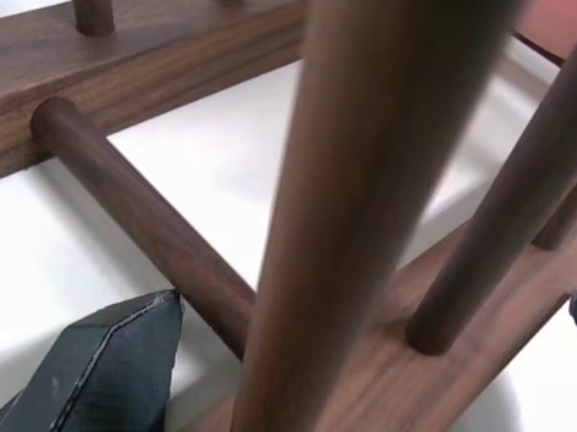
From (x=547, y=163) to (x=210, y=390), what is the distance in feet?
0.216

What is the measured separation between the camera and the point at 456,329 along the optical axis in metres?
0.085

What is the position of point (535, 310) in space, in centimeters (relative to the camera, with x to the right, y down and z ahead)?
(4.5, 1.7, 10.1)

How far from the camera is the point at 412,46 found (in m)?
0.031

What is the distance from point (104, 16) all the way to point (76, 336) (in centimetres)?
8.4

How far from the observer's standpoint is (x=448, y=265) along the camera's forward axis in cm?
7.9

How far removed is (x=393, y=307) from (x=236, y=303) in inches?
1.05

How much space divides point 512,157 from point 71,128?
0.291 feet

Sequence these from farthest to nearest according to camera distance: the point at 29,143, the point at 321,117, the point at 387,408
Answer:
the point at 29,143
the point at 387,408
the point at 321,117

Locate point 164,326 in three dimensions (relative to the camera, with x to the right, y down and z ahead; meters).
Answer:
(-0.020, 0.018, 0.095)

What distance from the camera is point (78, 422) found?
0.066 meters

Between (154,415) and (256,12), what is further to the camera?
(256,12)

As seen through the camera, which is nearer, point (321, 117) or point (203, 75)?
point (321, 117)

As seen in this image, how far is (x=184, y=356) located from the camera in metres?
0.102

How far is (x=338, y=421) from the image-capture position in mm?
82

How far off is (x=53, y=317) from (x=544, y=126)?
0.088 m

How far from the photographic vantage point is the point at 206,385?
9.8 centimetres

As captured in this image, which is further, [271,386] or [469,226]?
[469,226]

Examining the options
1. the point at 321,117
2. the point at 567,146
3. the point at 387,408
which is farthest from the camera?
the point at 387,408

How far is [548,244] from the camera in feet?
0.360

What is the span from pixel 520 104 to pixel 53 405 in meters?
0.163

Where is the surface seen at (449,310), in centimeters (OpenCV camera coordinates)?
(2.4, 1.4, 8.1)

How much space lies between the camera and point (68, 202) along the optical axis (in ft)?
0.407
